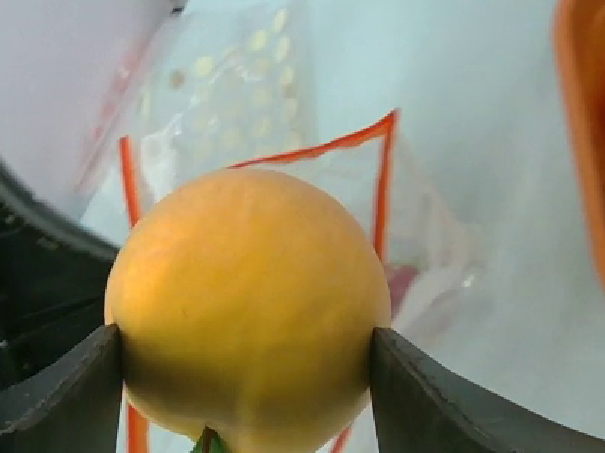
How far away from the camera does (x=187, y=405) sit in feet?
0.444

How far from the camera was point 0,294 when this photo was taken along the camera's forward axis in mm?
221

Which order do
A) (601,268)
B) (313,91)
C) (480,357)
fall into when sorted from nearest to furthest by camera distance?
(601,268)
(480,357)
(313,91)

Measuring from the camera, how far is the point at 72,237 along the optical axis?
223 millimetres

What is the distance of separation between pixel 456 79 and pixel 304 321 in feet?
1.484

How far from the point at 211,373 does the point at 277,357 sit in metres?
0.016

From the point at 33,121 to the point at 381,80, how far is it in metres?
0.476

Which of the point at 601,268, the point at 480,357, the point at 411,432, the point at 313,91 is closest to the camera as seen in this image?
the point at 411,432

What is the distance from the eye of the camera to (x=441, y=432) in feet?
0.312

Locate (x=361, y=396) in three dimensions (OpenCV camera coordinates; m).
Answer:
(0.015, 0.042, 0.145)

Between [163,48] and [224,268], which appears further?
[163,48]

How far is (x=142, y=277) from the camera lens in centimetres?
13.5

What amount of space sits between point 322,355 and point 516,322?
1.157ft

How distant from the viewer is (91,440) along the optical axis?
0.362 feet

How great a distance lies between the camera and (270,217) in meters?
0.139

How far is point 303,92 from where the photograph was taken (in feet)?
2.033

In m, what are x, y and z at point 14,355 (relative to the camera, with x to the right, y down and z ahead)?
(-0.112, 0.050, 0.218)

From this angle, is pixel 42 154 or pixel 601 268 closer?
pixel 601 268

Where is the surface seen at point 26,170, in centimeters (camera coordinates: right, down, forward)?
(-37.7, -7.6, 77.8)

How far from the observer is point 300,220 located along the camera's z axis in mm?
140

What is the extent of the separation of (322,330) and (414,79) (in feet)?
1.522

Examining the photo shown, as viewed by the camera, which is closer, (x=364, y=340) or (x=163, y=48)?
(x=364, y=340)

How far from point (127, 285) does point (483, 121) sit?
0.434 m
